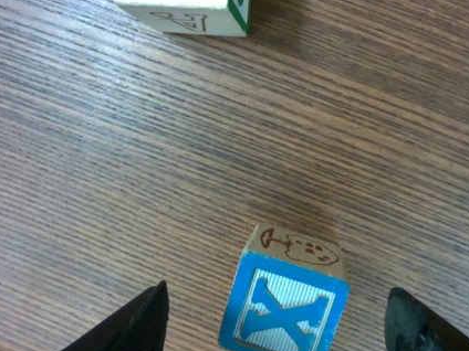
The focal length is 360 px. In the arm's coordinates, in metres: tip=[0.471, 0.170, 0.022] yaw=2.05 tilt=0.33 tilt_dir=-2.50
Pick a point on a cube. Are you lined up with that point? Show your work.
Cube: at (288, 296)
Where the gripper would land: (275, 304)
Offset right in the image ≈ 0.003 m
Offset up in the image ≈ 0.006 m
Image right, in the arm's axes = (cos(yaw), sin(yaw)) = (cos(2.05), sin(2.05)) = (-0.461, 0.887)
Image up, in the arm's axes = (-sin(yaw), cos(yaw)) = (-0.887, -0.461)
Move = offset right × image right + offset up × image up = 0.003 × (-0.461, 0.887) + 0.006 × (-0.887, -0.461) = (-0.007, 0.000) m
New position = tip + move = (0.471, 0.170) + (-0.007, 0.000) = (0.464, 0.170) m
Length of the move = √((-0.007)² + 0.000²) = 0.007 m
Lined up (within 0.02 m)? 0.007 < 0.02, so yes
